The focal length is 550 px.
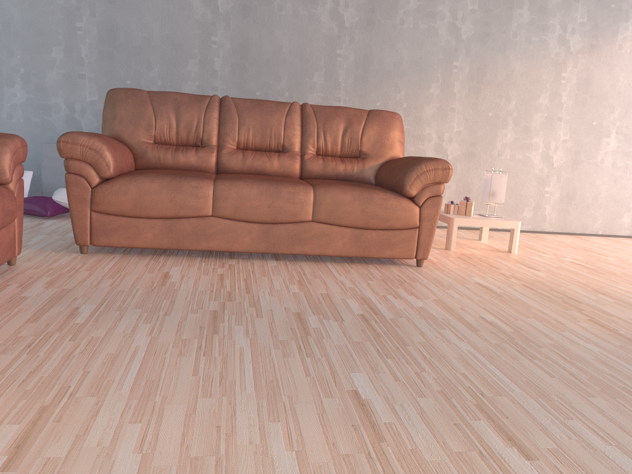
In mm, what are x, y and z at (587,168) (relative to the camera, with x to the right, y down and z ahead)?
(2592, -650, 5218)

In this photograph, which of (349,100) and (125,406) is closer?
(125,406)

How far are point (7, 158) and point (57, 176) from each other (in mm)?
2029

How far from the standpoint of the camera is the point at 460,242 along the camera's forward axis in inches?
171

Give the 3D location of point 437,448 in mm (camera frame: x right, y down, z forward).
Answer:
(286, 496, 1285)

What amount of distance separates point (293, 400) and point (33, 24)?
4115 millimetres

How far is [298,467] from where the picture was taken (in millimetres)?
1168

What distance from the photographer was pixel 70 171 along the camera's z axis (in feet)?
9.42

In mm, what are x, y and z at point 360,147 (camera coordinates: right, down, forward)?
(310, -617, 3790)

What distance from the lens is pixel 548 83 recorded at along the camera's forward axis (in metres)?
5.01

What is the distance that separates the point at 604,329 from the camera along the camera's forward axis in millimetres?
2320

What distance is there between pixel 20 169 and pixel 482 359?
87.3 inches

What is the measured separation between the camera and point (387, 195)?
3.17 meters

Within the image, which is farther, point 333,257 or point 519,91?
point 519,91

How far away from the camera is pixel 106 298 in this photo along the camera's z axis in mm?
2233

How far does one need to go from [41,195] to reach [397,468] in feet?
13.8

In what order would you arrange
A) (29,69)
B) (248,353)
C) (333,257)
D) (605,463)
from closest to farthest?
(605,463) → (248,353) → (333,257) → (29,69)

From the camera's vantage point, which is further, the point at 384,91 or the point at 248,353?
the point at 384,91

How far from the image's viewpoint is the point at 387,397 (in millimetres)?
1531

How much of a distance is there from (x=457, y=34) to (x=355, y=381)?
403 centimetres

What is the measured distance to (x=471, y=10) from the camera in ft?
15.7

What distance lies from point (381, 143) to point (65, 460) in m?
3.06

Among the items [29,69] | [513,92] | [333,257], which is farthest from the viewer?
[513,92]
